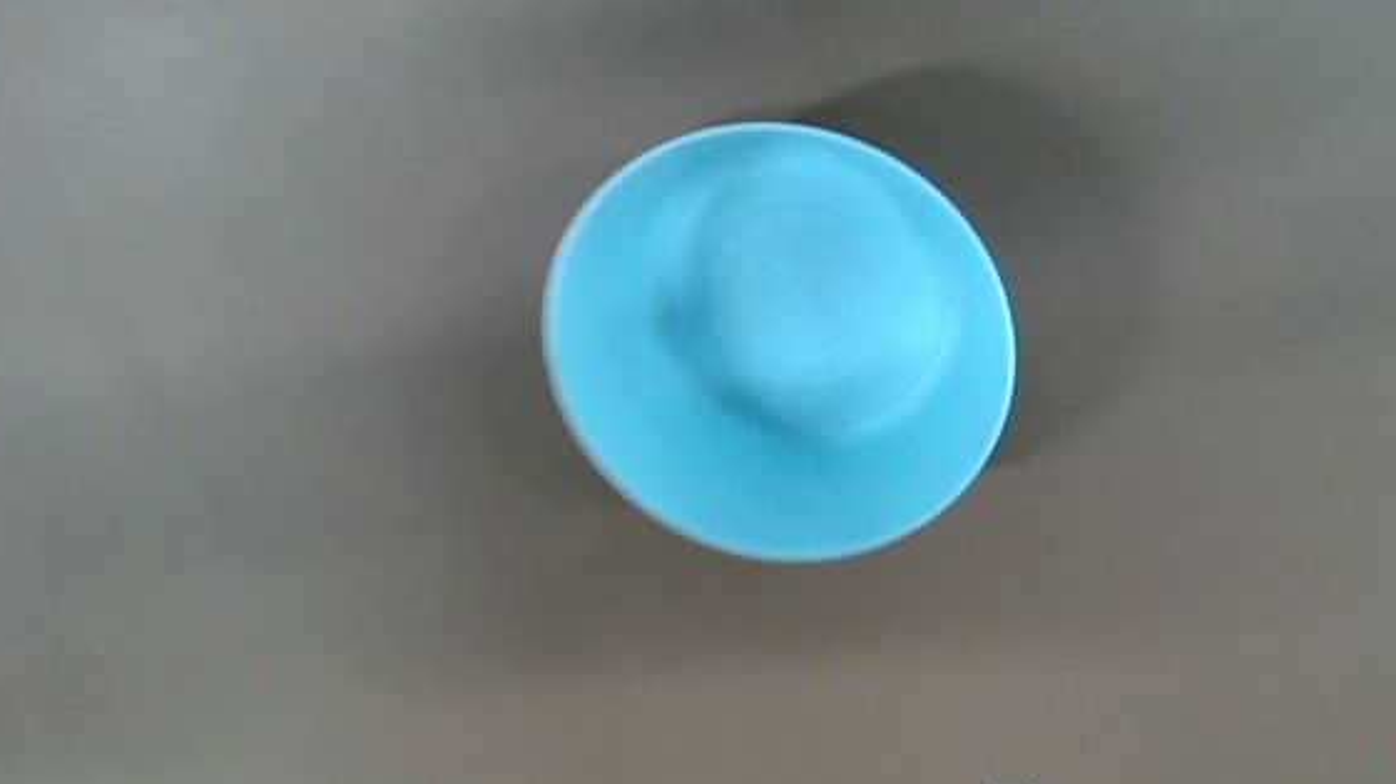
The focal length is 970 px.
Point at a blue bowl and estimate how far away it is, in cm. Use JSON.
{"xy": [780, 342], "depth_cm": 29.5}
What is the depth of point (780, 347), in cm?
29.6
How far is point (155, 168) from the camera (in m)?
0.31
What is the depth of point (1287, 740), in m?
0.34
